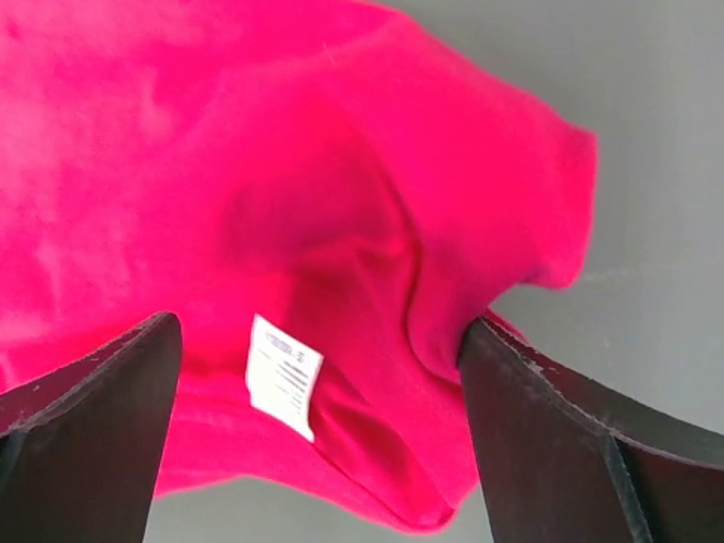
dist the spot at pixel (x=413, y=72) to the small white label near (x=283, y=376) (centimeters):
9.8
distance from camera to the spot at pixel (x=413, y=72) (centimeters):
15.8
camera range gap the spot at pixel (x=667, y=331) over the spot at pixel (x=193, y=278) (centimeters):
3.7
